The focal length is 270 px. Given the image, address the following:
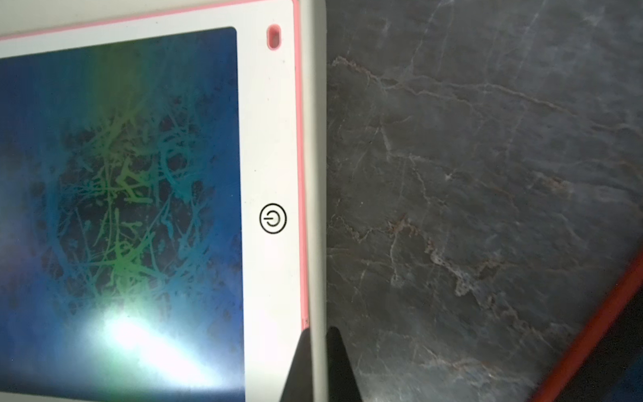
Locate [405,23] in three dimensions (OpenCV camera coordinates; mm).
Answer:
(37, -74, 119)

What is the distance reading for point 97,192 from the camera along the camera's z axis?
137 mm

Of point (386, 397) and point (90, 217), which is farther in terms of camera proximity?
point (90, 217)

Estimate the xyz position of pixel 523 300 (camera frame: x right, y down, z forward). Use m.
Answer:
(0.074, 0.034, 0.098)

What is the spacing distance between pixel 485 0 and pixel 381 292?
0.394 ft

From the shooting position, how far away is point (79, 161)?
13.9 centimetres

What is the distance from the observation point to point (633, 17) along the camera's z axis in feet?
0.29

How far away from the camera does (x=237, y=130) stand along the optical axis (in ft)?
0.41

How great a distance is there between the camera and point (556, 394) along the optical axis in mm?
91

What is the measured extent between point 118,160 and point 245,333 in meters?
0.10

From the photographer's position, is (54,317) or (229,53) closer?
(229,53)

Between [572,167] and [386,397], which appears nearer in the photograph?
[572,167]

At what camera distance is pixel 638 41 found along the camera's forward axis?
88mm

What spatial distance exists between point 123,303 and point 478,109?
0.18m

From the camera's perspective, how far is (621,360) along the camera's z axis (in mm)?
85

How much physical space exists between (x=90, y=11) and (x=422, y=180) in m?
0.18

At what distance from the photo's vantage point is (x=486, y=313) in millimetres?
103

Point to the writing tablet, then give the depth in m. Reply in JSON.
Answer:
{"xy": [93, 129], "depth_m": 0.136}
